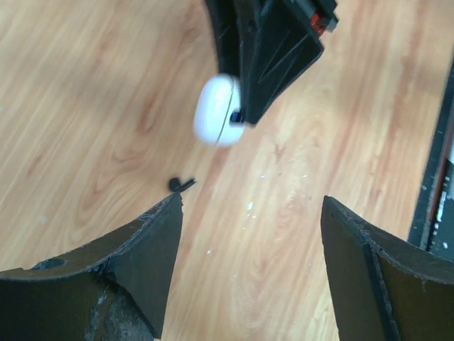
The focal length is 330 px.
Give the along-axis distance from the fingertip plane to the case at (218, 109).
98 mm or so.
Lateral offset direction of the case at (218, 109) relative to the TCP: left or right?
Looks like left.
